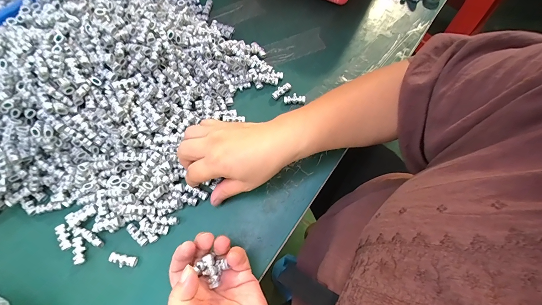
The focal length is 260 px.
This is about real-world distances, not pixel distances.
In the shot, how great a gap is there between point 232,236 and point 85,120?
221 millimetres

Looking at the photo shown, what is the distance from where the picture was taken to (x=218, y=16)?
421 millimetres

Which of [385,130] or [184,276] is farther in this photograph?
[385,130]

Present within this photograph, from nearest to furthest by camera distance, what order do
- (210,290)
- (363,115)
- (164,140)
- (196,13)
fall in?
(210,290) < (363,115) < (164,140) < (196,13)

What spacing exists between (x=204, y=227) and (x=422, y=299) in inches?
8.77

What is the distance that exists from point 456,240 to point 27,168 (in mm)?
448

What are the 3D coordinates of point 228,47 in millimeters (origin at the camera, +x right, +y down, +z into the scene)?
(-61, -149, 364)

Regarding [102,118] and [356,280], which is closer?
[356,280]

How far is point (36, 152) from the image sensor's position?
0.30 meters

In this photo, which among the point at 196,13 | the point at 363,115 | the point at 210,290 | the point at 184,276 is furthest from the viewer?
the point at 196,13

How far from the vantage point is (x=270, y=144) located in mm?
265

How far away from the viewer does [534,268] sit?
0.489ft

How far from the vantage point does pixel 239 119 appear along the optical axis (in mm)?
349

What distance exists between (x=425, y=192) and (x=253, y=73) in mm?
262

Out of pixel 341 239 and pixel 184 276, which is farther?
pixel 341 239

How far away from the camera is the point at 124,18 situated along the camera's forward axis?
33.6 cm

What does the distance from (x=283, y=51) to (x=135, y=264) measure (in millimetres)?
347

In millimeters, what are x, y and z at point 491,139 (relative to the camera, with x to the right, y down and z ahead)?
(179, -11, 209)

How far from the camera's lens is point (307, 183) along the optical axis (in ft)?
1.06

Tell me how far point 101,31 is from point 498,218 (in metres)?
0.42

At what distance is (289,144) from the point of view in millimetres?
267

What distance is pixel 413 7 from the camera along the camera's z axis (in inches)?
16.78

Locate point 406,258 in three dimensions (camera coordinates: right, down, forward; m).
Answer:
(0.105, 0.082, 0.199)
